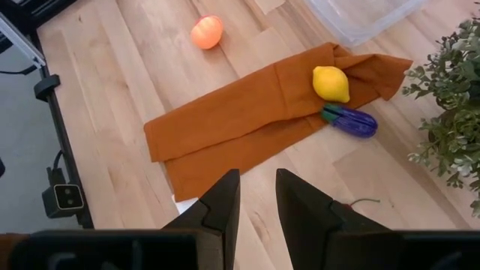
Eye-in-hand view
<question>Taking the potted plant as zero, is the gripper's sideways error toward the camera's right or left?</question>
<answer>left</answer>
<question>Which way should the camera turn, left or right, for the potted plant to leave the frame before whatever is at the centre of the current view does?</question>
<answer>left</answer>
